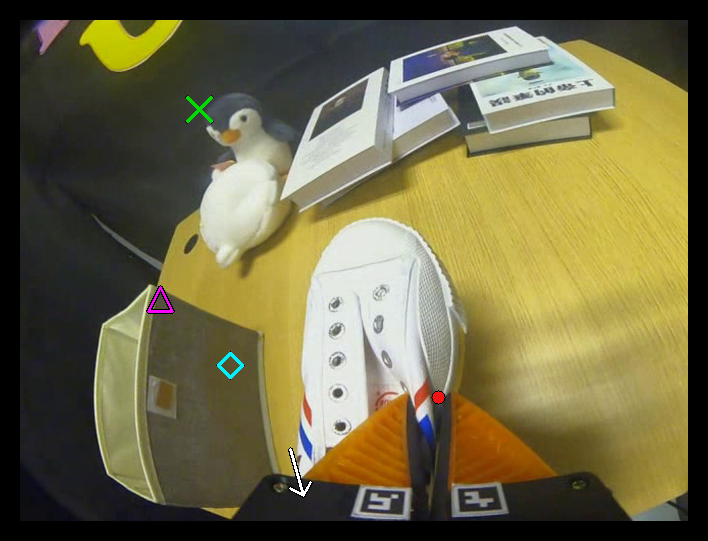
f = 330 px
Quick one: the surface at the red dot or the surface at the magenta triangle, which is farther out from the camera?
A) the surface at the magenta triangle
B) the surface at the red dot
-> A
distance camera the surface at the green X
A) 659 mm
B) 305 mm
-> A
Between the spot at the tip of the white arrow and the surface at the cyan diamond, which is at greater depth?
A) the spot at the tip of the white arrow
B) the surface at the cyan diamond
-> B
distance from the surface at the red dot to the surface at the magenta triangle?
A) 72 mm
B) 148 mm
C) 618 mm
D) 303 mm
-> D
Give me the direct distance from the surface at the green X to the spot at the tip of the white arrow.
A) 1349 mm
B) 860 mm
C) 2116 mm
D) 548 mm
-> B
